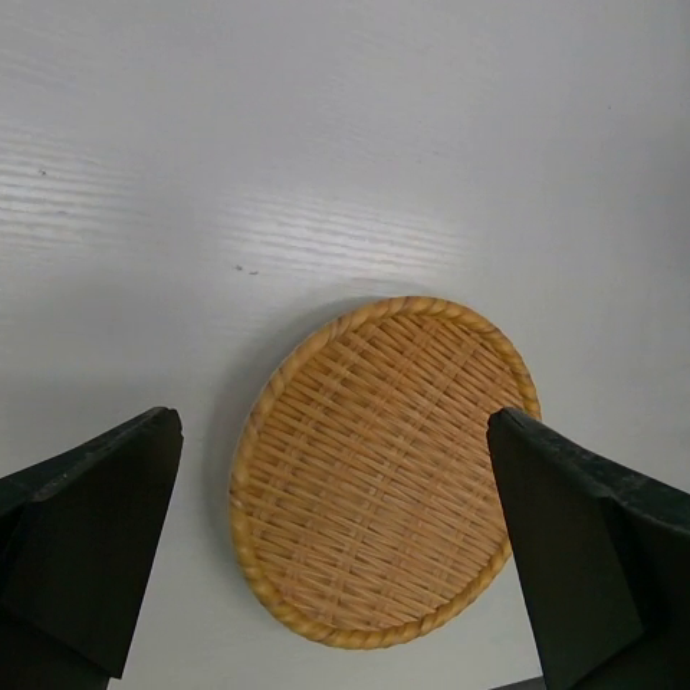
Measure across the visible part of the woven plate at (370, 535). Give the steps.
Physical span ≈ 16.8 cm
Opposite edges: (343, 646), (415, 298)
Apparent span = √((415 - 343)² + (646 - 298)²) = 355 px
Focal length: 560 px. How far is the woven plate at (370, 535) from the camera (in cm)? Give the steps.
Distance = focal length · physical span / apparent span = 560 · 16.8 / 355 = 26.5 cm
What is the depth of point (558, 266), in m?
0.33
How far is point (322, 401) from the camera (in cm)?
25.3
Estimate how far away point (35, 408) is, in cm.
21.4
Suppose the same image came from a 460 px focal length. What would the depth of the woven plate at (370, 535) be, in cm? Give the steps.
Distance = focal length · physical span / apparent span = 460 · 16.8 / 355 = 21.8 cm
